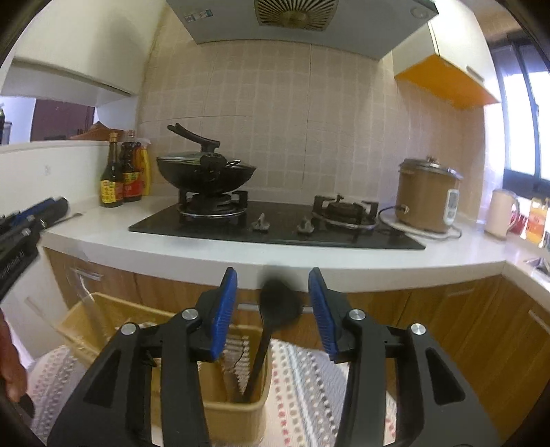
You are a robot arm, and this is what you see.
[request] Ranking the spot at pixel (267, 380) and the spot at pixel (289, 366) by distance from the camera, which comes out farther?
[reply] The spot at pixel (289, 366), I'd say.
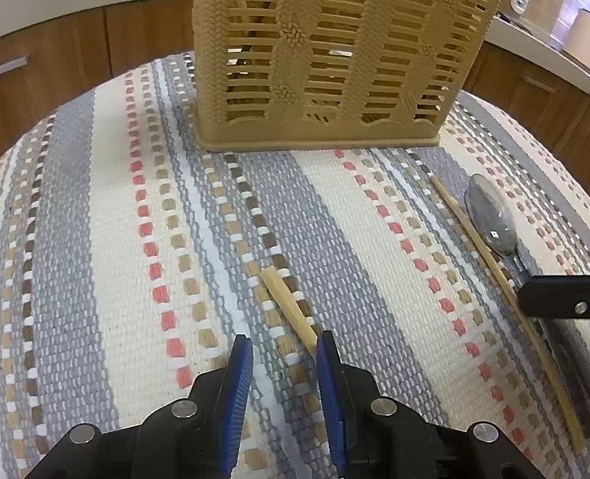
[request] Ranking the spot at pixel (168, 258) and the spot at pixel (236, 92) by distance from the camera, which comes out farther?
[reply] The spot at pixel (236, 92), I'd say.
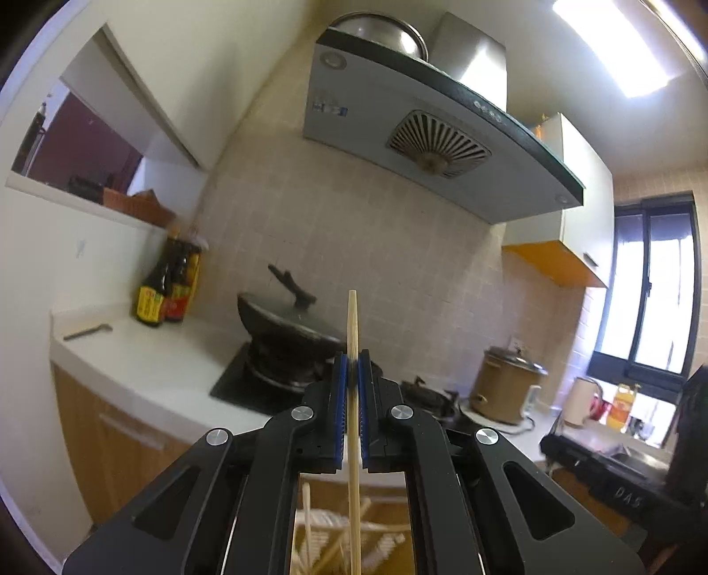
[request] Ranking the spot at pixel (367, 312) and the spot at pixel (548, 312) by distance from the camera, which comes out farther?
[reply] The spot at pixel (548, 312), I'd say.
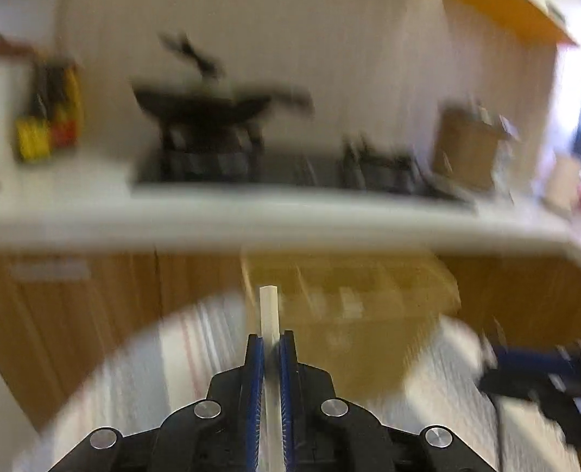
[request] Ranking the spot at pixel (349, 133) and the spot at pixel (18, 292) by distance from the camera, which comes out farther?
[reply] The spot at pixel (349, 133), I'd say.
